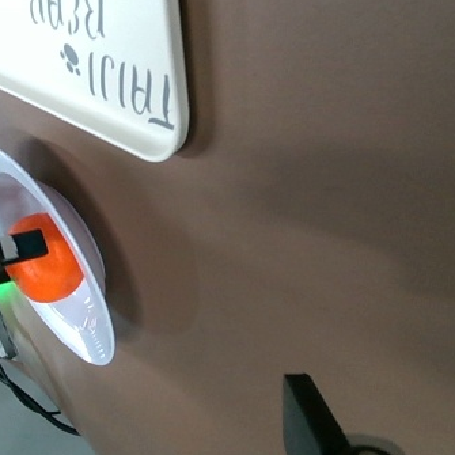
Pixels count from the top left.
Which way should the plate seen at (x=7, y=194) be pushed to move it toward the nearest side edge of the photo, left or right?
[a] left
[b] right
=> a
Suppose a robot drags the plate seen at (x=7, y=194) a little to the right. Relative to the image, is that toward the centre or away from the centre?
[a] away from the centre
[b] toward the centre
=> b
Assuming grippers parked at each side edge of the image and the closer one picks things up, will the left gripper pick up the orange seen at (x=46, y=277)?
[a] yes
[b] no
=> a
